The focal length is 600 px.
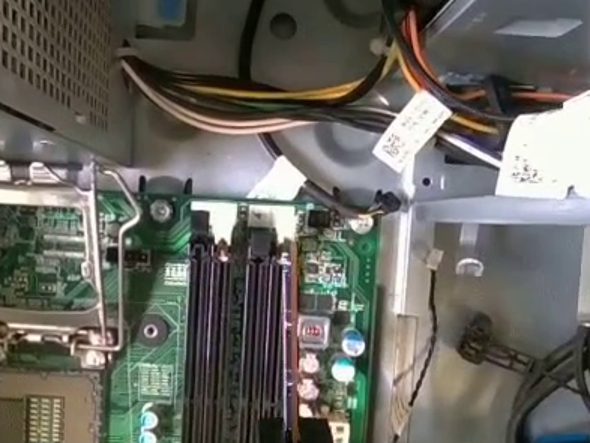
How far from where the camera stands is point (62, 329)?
7.96 inches

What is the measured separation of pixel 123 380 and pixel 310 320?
7.2 cm

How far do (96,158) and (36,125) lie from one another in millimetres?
55

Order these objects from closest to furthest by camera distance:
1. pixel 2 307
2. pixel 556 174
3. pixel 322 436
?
pixel 556 174 → pixel 322 436 → pixel 2 307

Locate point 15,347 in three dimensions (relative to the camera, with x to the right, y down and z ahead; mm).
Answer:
(-101, 46, 205)

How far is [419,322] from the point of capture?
234 mm

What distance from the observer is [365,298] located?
21.8 cm

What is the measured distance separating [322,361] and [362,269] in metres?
0.04

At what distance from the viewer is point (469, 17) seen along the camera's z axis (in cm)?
15.7

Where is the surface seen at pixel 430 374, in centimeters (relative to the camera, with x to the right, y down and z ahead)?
(5.3, 6.1, 23.7)

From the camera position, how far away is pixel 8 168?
0.18 metres

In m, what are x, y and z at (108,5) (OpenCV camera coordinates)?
(-0.055, -0.064, 0.174)

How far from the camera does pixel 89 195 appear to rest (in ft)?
0.60

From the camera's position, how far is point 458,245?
0.22 metres

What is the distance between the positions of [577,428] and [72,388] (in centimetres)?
19.6

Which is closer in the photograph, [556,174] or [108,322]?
[556,174]

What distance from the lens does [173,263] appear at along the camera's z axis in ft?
0.69

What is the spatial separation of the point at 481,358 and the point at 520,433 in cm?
3.5

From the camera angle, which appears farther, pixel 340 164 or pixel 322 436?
pixel 340 164

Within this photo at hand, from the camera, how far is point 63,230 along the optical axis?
208 millimetres

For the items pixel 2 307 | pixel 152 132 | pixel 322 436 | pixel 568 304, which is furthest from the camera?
pixel 568 304

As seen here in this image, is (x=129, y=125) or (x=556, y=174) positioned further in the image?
(x=129, y=125)

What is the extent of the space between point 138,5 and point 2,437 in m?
0.17
